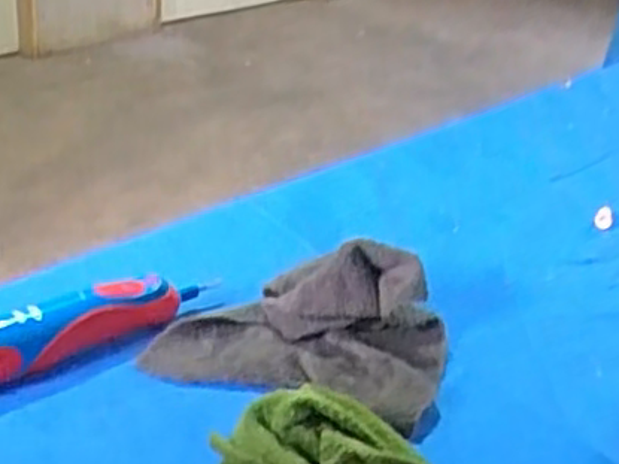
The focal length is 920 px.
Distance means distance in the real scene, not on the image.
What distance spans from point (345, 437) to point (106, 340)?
0.146 meters

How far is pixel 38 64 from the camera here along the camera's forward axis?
98.81 inches

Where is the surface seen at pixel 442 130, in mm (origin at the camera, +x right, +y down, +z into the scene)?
(110, -84, 775)

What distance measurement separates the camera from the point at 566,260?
626 mm

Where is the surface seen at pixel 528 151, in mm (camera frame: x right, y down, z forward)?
(174, -64, 748)

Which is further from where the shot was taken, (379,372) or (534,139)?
(534,139)

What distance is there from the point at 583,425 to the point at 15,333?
29.3 cm

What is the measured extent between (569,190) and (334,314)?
0.274m

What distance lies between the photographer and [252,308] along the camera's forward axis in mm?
527

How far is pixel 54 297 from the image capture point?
488mm

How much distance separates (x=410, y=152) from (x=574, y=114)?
0.181 m

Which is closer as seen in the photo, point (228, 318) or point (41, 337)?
point (41, 337)

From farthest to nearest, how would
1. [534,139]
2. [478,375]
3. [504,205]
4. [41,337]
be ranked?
[534,139], [504,205], [478,375], [41,337]

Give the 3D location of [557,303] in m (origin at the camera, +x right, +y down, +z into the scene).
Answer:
(0.150, 0.043, 0.576)

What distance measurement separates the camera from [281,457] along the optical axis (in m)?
0.413

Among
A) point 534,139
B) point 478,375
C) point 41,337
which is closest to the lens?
point 41,337

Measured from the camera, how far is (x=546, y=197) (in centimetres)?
68.9

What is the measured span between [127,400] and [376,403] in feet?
0.412

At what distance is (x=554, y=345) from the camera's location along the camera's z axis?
540 mm

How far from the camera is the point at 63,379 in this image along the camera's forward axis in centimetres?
47.2

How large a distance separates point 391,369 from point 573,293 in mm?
157

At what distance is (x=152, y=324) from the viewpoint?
1.658 feet
